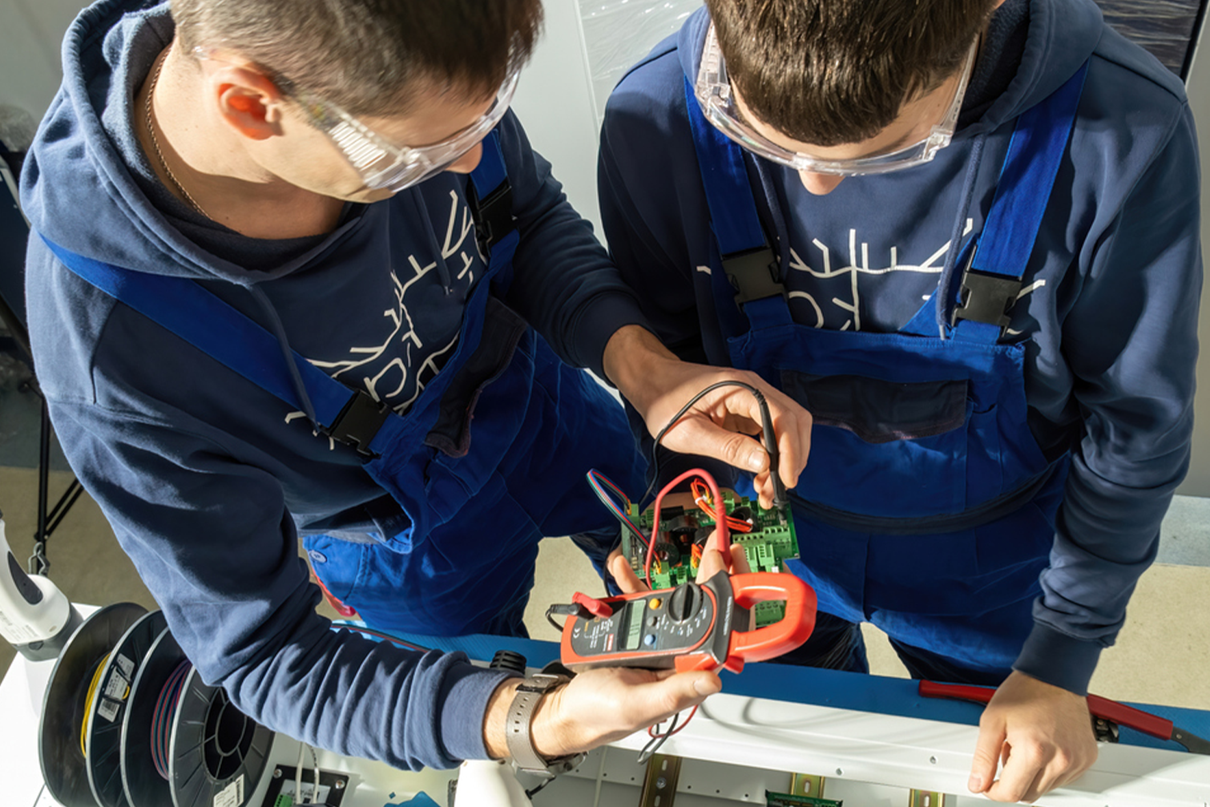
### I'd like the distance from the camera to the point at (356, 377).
Depth: 81.2 cm.

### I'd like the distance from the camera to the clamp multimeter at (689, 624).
Depth: 72.9 cm.

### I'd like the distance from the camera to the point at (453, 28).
Depth: 58.1 cm.

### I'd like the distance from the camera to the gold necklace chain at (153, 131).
Depth: 66.4 cm.

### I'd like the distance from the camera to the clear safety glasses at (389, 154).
Depth: 63.9 cm.

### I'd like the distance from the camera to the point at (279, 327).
Depth: 73.4 cm.

